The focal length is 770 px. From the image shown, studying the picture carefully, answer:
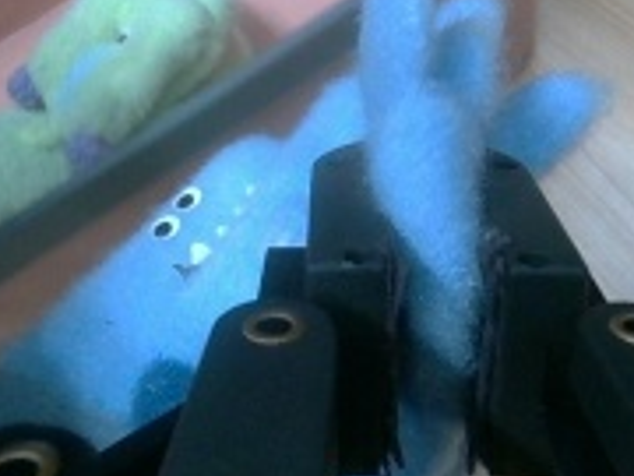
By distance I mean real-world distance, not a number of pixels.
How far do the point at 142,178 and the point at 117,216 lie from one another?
14 mm

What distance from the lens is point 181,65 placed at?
0.25m

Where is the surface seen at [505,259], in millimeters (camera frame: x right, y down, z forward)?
(19, 2, 77)

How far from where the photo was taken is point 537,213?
8.5cm

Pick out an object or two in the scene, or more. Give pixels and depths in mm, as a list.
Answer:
- yellow-green glove (93,79): 256 mm

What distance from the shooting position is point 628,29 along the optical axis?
273mm

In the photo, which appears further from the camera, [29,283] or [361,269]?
[29,283]

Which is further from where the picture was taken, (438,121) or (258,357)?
(438,121)

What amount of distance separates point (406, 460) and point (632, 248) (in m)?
0.18

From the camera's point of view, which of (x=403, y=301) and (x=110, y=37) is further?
(x=110, y=37)

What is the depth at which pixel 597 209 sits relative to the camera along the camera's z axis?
0.25 m

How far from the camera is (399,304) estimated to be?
0.08 meters

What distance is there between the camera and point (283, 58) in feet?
0.64

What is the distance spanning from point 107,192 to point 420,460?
13.3 cm

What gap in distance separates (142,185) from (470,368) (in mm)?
134

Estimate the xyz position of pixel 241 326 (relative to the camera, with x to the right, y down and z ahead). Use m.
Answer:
(-0.007, 0.008, 0.072)

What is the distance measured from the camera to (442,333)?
3.35 inches

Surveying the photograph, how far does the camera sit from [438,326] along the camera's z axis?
0.09 metres
